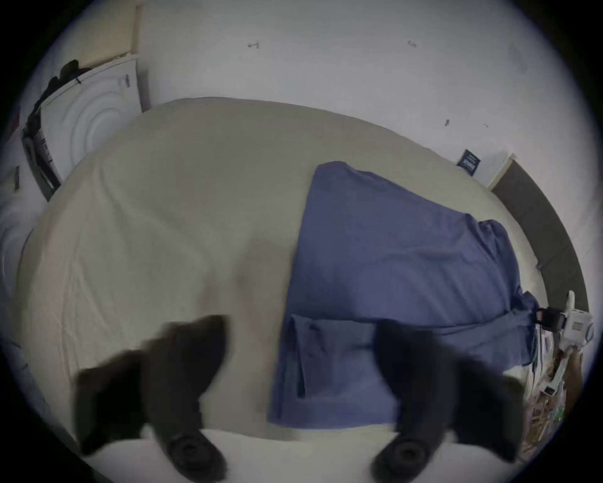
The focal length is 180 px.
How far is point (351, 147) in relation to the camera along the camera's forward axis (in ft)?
1.257

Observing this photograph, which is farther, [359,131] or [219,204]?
[359,131]

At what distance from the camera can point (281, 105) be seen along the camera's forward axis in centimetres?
57.9

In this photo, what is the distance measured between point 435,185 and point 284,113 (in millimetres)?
515

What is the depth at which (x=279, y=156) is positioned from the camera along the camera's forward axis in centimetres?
29.3

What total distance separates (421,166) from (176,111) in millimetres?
885

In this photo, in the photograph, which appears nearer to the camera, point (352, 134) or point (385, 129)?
point (352, 134)

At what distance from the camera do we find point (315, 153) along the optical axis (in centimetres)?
32.1

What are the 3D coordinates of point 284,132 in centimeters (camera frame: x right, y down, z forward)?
(-4.2, -25.7, 36.8)

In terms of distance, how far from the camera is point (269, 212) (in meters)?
0.209

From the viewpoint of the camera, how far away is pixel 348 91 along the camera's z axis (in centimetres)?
57.6

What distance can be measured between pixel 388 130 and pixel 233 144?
2.394 feet

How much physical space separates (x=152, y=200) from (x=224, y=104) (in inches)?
22.42

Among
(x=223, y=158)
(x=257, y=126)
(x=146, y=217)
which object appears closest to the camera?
(x=146, y=217)

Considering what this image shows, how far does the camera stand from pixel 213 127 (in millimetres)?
346

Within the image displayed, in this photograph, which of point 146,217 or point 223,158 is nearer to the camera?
point 146,217

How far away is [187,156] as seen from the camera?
259 mm

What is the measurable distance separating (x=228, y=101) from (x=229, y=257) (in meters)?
0.756

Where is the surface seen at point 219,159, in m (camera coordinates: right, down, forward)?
(-0.140, -0.141, 0.262)

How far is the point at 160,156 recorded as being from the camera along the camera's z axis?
253 millimetres

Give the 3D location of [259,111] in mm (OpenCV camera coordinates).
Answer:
(-139, -425, 470)

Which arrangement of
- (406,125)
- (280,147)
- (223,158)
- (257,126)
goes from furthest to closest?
(406,125) > (257,126) > (280,147) > (223,158)

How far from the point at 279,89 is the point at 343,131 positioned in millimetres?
429
